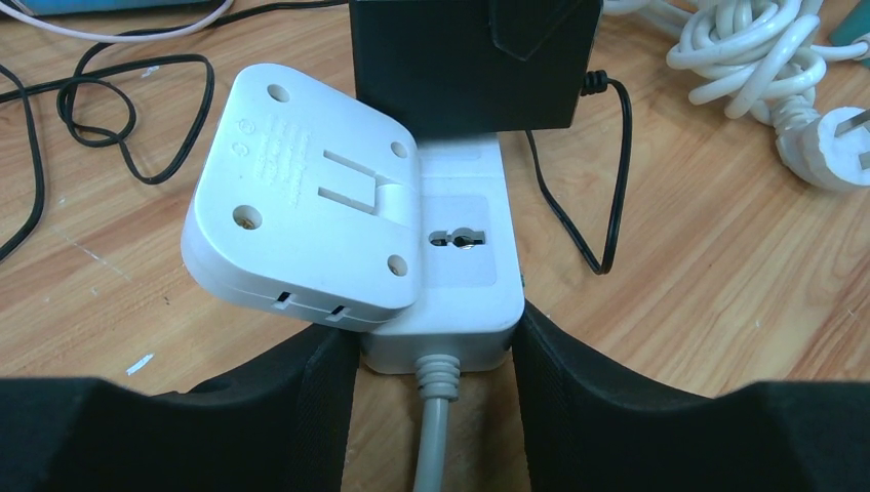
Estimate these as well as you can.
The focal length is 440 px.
Suppose the white square adapter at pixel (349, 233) gets packed so it sits right over the plug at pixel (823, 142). In the photo, does the white square adapter move left or right? -> right
Which way should the camera pan to push the plug out of the frame as quickly as possible: left or right? -> left
Moving the white square adapter and the plug only sideways so that one eclipses the other as seen from the camera, which gets eclipsed, the plug or the white square adapter? -> the plug
Could the gripper sweep through the whole right half of the photo and hit the white plastic USB socket block at pixel (300, 236)? -> no
